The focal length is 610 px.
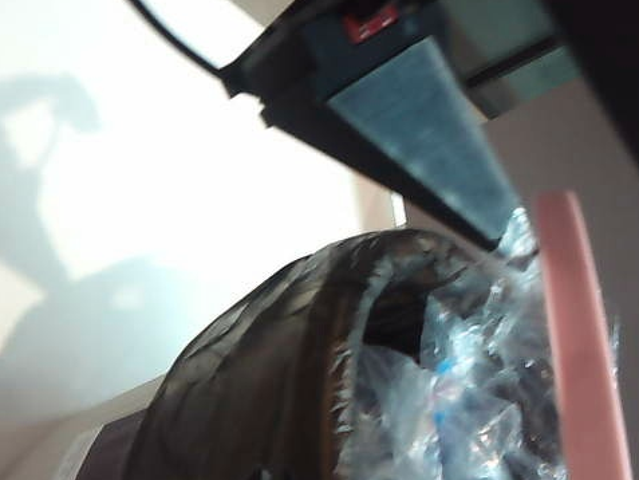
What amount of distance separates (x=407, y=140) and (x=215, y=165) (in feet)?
1.48

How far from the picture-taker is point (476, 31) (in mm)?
3566

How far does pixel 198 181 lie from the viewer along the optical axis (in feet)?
1.85

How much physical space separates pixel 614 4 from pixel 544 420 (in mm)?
171

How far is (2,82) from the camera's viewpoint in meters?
0.43

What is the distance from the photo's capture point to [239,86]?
0.608ft

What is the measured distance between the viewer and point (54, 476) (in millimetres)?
292

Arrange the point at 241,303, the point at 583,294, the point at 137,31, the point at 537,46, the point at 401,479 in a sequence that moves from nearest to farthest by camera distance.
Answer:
the point at 583,294, the point at 401,479, the point at 241,303, the point at 137,31, the point at 537,46

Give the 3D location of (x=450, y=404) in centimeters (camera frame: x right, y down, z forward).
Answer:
(5.3, 6.6, 24.4)

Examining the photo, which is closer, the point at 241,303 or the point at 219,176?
the point at 241,303

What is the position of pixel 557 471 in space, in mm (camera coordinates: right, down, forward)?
(86, 84, 220)

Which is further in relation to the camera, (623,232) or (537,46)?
(537,46)

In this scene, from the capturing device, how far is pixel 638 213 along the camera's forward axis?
0.66 meters

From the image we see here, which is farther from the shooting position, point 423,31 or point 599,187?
point 599,187

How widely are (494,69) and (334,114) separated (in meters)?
3.90

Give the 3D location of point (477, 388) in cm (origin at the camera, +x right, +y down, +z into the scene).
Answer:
(6.4, 6.0, 24.7)

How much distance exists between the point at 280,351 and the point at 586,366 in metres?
0.09

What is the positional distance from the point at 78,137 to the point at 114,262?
100 millimetres

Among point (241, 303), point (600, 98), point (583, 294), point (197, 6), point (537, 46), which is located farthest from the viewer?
point (537, 46)

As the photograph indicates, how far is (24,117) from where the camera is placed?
0.43 meters

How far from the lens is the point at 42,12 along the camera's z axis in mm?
481

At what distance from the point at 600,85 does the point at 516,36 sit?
151.65 inches

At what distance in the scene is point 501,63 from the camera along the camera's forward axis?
12.280ft
